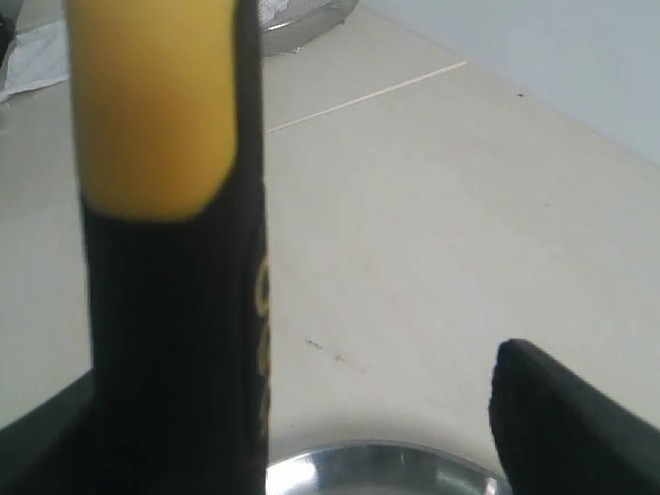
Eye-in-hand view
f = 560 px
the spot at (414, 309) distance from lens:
463 millimetres
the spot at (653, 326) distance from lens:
411 millimetres
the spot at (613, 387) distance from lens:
380 millimetres
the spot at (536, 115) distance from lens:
661 millimetres
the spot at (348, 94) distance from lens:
792 millimetres
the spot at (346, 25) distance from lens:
1011 millimetres
